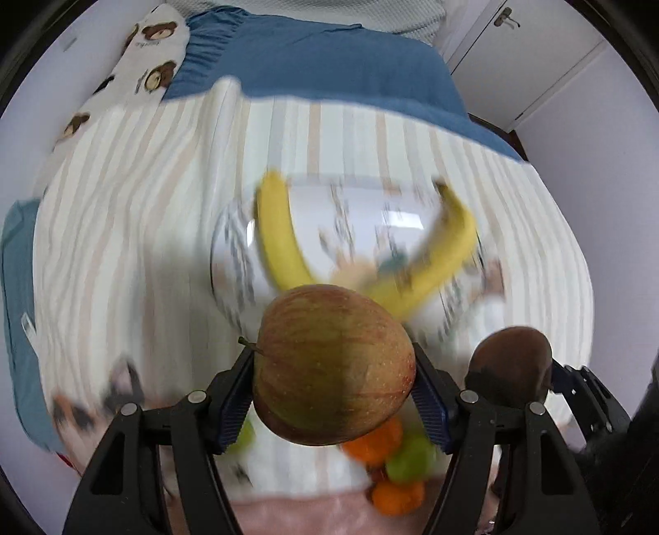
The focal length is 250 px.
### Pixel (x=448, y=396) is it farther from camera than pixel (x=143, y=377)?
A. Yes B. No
B.

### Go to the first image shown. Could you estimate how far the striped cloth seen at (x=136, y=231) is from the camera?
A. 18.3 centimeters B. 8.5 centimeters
A.

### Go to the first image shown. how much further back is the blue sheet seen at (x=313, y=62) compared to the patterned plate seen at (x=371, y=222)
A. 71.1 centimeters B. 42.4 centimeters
B.

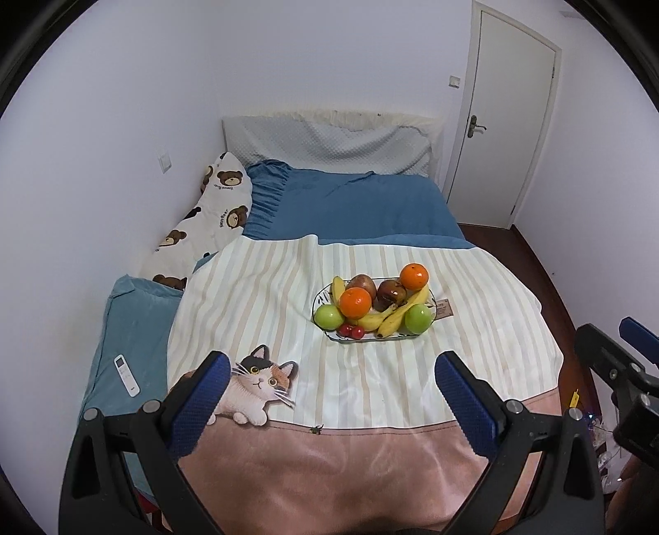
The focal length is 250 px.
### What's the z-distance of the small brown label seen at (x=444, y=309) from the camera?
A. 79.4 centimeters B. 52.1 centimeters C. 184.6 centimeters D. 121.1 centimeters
B.

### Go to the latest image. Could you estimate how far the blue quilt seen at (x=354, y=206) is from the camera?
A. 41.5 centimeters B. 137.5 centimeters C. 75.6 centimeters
B.

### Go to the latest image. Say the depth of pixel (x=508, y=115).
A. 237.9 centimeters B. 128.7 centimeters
B.

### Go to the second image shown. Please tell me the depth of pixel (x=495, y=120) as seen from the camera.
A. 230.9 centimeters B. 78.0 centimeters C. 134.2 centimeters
C.

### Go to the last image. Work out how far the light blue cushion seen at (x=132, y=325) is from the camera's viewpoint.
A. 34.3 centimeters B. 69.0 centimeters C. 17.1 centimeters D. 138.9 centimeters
B.

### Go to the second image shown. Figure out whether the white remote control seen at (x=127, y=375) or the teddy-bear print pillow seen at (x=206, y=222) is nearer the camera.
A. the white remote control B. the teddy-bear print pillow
A.

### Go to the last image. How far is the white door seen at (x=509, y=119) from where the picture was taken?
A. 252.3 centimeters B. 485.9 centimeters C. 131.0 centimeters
C.

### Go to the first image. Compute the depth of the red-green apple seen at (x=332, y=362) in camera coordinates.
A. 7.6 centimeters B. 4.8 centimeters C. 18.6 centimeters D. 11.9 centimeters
A.

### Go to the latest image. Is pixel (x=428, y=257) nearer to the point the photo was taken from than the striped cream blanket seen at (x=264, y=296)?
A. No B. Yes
A.

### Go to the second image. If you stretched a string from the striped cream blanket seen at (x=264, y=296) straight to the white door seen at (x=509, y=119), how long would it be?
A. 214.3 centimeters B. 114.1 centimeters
A.

